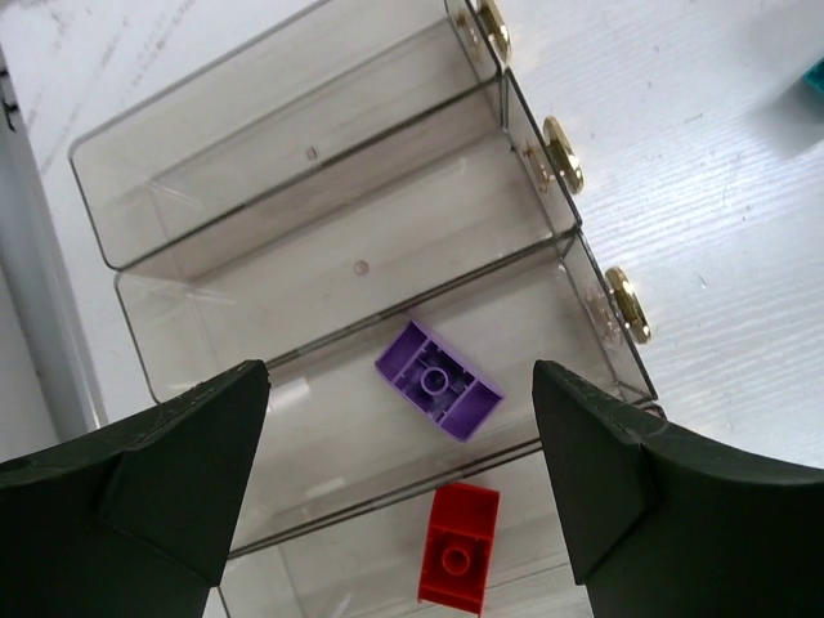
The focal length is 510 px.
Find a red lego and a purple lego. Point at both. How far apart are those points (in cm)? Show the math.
Red lego: at (465, 509), depth ≈ 24.7 cm
Purple lego: at (419, 363), depth ≈ 25.5 cm
Gap across the image ≈ 7.4 cm
Depth gap = 25.5 − 24.7 = 0.8 cm
Straight-line distance = √(gap across the image² + depth gap²) = √(7.4² + 0.8²) = 7.4 cm
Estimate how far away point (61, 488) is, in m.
0.07
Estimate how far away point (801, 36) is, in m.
0.26
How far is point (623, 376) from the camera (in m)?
0.25
